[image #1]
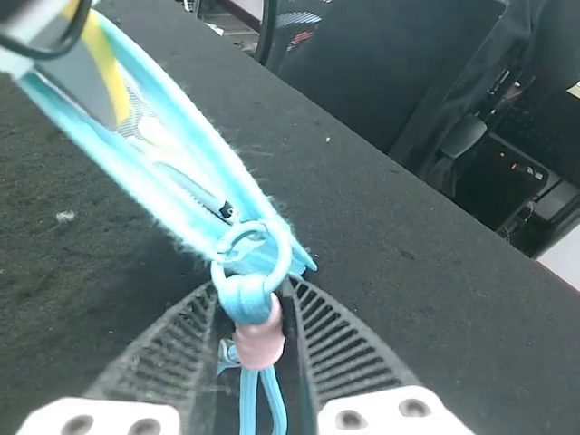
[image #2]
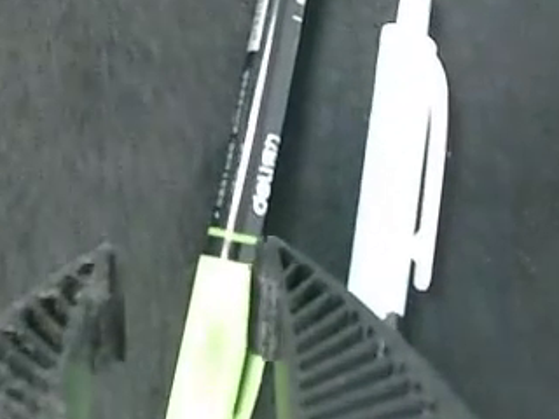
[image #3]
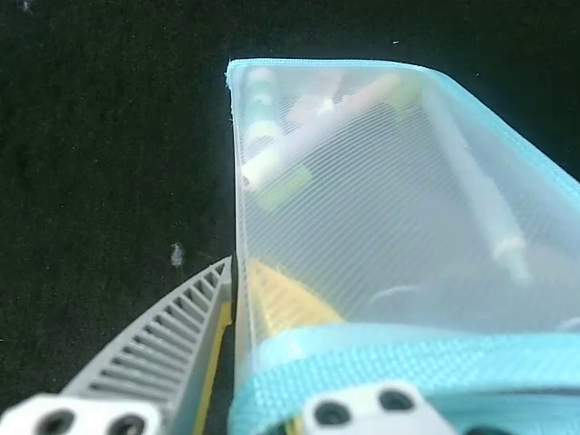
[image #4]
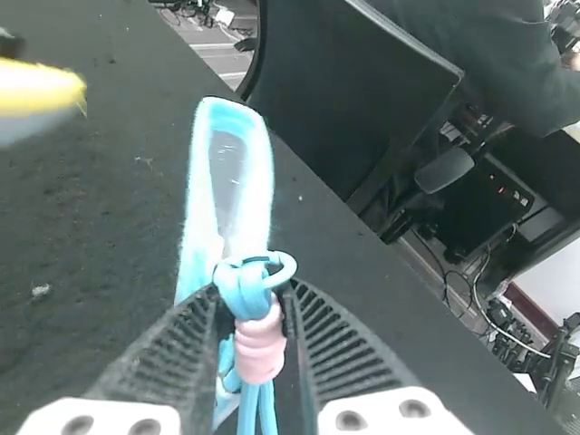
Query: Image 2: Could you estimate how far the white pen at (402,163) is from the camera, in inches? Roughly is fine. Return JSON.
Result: {"estimate_in": 6}
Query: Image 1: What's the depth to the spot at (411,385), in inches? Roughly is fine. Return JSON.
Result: {"estimate_in": 3}
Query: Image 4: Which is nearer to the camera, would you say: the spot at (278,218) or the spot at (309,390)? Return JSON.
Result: {"estimate": "spot at (309,390)"}
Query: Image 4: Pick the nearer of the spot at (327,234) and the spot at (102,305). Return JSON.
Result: {"estimate": "spot at (102,305)"}
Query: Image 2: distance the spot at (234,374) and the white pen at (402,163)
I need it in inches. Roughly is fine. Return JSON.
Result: {"estimate_in": 2}
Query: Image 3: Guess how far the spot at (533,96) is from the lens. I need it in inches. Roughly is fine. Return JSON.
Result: {"estimate_in": 11}
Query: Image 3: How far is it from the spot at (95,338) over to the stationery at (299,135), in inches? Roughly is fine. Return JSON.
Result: {"estimate_in": 7}
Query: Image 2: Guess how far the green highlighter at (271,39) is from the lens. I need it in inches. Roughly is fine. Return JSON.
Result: {"estimate_in": 6}
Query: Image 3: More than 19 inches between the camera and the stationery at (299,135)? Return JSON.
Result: {"estimate": false}
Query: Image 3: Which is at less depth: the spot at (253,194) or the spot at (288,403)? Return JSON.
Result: {"estimate": "spot at (288,403)"}
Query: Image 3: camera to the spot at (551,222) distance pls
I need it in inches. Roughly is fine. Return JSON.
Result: {"estimate_in": 9}
